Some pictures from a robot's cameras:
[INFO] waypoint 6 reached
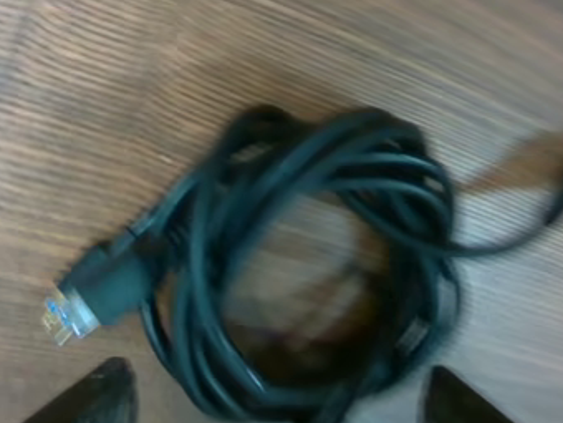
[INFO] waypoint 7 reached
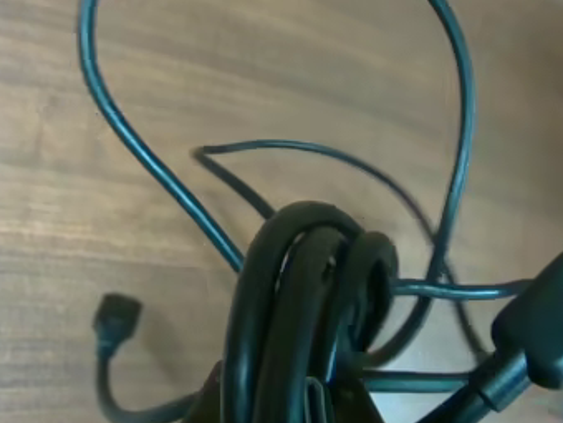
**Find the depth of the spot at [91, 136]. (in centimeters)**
35.6 centimeters.

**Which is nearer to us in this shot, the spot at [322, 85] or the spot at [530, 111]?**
The spot at [322, 85].

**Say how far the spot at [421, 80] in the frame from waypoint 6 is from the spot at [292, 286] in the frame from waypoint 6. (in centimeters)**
9.0 centimeters.

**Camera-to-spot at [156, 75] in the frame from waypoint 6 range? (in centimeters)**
16.4 centimeters.

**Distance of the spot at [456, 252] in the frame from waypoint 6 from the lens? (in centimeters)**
19.4 centimeters.

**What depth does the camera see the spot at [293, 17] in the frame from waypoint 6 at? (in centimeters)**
17.4 centimeters.

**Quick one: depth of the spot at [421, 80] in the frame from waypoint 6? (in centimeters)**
19.7 centimeters.

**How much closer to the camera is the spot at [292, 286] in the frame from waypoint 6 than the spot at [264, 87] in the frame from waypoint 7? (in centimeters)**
23.1 centimeters.

